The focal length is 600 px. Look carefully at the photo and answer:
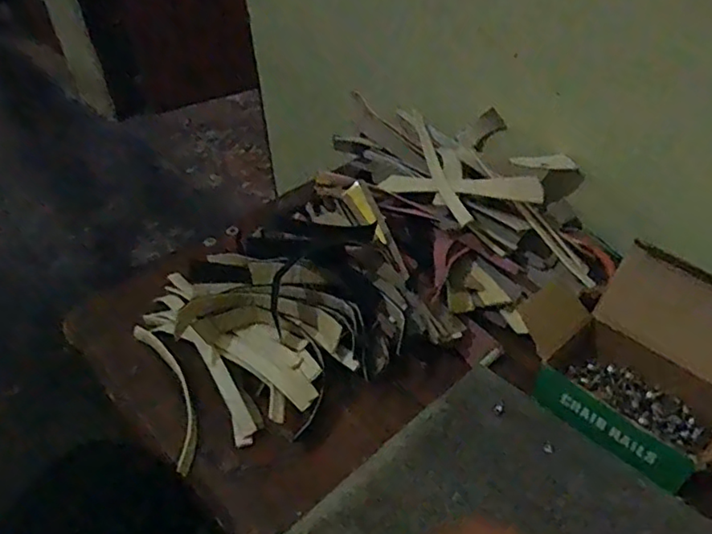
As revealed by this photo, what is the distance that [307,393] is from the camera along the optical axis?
1.507 ft

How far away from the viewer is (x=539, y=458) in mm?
431

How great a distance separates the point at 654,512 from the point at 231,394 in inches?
12.50

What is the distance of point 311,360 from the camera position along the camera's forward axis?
47.9 cm

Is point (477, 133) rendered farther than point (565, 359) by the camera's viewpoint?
Yes

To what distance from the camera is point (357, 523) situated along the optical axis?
0.40 m

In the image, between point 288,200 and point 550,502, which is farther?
point 288,200

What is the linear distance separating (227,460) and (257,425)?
34mm

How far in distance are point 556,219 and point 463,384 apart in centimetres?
26.2

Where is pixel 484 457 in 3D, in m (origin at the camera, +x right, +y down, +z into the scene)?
(0.093, 0.137, 0.430)

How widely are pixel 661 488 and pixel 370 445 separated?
8.12 inches

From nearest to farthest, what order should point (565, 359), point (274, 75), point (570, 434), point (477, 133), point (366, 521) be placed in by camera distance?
point (366, 521) < point (570, 434) < point (565, 359) < point (477, 133) < point (274, 75)

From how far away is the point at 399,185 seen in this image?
24.64 inches

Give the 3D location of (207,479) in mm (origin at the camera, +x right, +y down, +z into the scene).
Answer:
(-111, 159, 449)

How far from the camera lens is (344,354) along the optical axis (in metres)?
0.49

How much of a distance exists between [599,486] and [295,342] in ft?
0.82

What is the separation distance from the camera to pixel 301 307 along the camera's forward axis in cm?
52.0

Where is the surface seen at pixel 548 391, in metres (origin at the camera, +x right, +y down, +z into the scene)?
(0.148, 0.095, 0.459)

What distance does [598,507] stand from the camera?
407 millimetres

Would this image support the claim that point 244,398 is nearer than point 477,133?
Yes

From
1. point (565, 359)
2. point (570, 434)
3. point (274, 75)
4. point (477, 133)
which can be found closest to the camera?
point (570, 434)

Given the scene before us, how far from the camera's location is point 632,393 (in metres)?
0.47

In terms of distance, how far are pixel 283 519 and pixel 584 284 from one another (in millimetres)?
326
